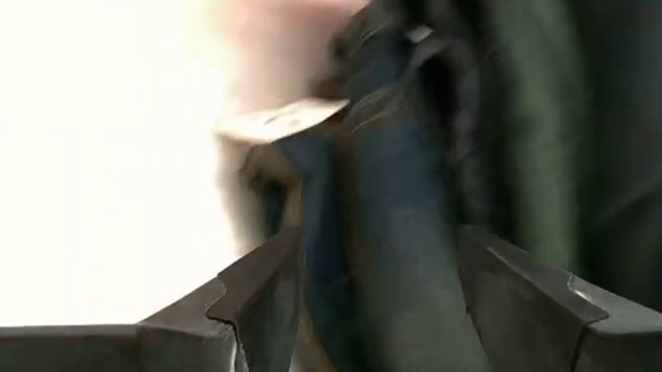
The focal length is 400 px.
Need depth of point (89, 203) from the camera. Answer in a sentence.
The distance between the camera and point (89, 203) comes out to 144 millimeters.
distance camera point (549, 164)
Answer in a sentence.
From where the picture was taken, point (549, 164) is about 152 millimeters away.
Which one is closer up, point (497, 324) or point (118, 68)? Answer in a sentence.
Of point (497, 324) and point (118, 68), the lower depth value goes to point (497, 324).
